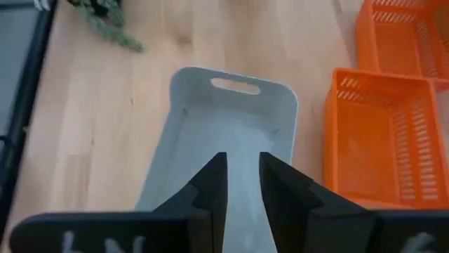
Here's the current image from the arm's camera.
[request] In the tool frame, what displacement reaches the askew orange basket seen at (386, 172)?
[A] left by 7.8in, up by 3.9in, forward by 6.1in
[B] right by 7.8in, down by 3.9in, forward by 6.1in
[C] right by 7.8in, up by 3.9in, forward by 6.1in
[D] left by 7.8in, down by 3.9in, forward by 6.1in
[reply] [B] right by 7.8in, down by 3.9in, forward by 6.1in
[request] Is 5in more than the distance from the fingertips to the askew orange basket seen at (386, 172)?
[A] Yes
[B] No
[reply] [B] No
